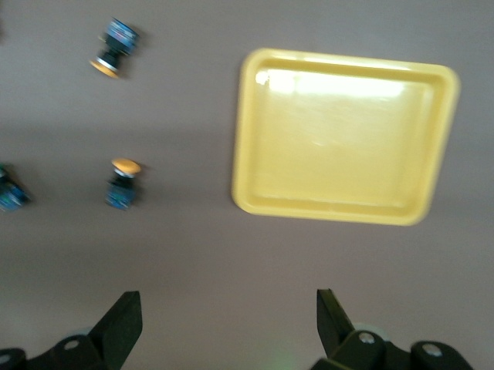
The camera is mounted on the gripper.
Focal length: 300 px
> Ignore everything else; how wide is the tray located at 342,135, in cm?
33.9
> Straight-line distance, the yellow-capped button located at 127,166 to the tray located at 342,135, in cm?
36.4
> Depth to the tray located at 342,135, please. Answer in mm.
502
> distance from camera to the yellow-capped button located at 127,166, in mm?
499
